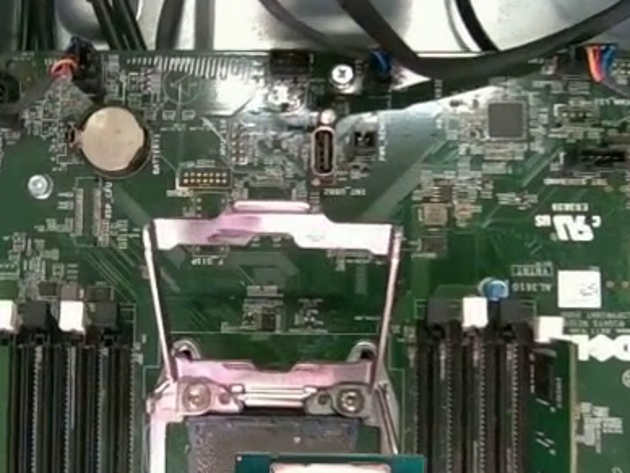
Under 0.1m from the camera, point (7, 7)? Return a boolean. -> false
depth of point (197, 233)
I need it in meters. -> From the look of it, point (197, 233) is 0.197m from the camera.
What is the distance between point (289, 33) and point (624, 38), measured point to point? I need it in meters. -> The straight-line distance between point (289, 33) and point (624, 38) is 0.112m.
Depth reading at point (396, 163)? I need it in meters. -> The range from the camera to point (396, 163) is 0.204m.
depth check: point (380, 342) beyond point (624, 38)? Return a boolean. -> false
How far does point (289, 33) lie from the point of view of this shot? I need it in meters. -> The camera's distance to point (289, 33) comes out to 0.221m.
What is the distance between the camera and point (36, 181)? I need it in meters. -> The z-distance from the camera to point (36, 181) is 0.198m.
